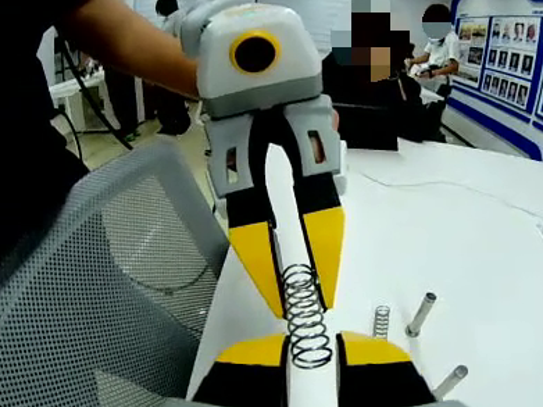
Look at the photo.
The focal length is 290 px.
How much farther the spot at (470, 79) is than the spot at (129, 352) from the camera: 286 cm.
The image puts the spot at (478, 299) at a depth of 29 cm.
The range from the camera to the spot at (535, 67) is 174 cm.
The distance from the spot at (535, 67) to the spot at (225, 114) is 325 cm.
